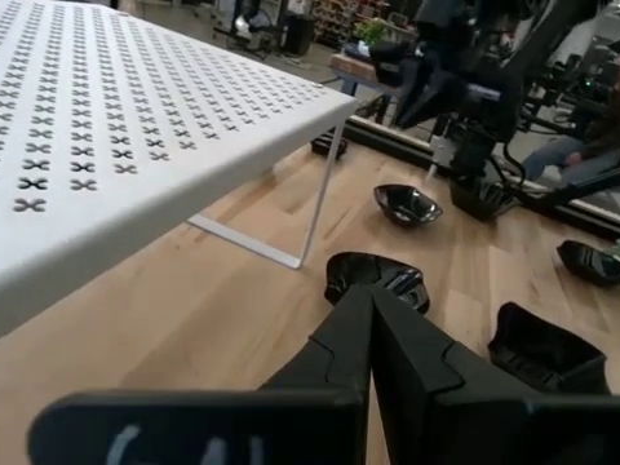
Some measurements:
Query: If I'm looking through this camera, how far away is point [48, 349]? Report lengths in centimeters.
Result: 24.4
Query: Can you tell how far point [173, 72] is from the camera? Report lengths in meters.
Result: 0.253
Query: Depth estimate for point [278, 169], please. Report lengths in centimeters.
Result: 55.8
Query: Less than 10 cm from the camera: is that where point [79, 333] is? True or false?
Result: false
